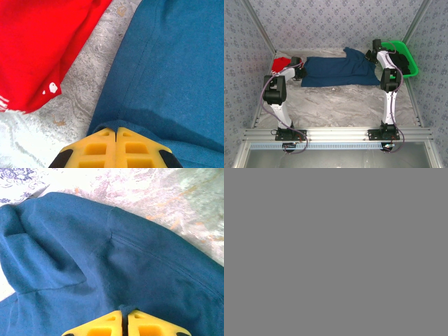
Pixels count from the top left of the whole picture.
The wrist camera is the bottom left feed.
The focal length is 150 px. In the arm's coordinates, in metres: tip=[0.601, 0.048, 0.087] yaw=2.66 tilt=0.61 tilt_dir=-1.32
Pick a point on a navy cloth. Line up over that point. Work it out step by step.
Navy cloth: at (134, 268)
Spot straight below the gripper: (148, 297)
Offset right in the image ≈ -0.012 m
Offset up in the image ≈ 0.028 m
Image right, in the arm's axes = (cos(yaw), sin(yaw)) = (cos(2.66), sin(2.66)) = (-0.886, 0.463)
Image up, in the arm's axes = (-sin(yaw), cos(yaw)) = (-0.463, -0.886)
Move = offset right · image right + offset up · image up = -0.012 · (-0.886, 0.463) + 0.028 · (-0.463, -0.886) = (-0.002, -0.030) m
Target = tip + move = (0.601, 0.048) + (-0.002, -0.030) = (0.599, 0.018) m
Distance to move = √((-0.002)² + (-0.030)²) = 0.030 m
Already lined up (within 0.02 m)? 0.030 ≥ 0.02, so no
